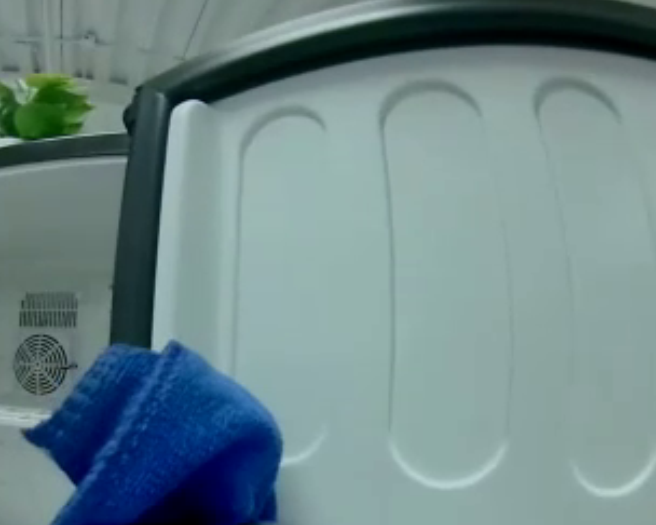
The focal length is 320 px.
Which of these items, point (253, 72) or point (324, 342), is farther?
point (253, 72)

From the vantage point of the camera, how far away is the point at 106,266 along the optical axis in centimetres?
36.1

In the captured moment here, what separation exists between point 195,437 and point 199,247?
0.258ft

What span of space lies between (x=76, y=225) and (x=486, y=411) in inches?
13.30

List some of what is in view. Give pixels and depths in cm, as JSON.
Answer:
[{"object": "blue cloth", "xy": [162, 461], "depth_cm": 6.8}]

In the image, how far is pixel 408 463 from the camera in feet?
0.329

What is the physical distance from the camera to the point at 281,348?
12.1cm

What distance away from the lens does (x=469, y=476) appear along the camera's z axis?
0.314 feet

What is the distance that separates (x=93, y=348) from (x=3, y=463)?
22.3 centimetres

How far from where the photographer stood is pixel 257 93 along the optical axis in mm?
157

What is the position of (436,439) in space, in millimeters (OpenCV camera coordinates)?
(40, 56, 101)

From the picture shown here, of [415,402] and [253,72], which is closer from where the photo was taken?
[415,402]

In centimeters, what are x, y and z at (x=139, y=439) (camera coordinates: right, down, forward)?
(-4.8, 4.5, 6.7)

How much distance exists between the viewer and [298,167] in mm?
142

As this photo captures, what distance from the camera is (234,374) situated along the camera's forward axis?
0.120 m

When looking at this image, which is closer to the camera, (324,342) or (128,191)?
(324,342)

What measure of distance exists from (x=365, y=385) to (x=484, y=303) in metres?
0.049

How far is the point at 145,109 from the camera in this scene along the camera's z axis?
0.516 ft
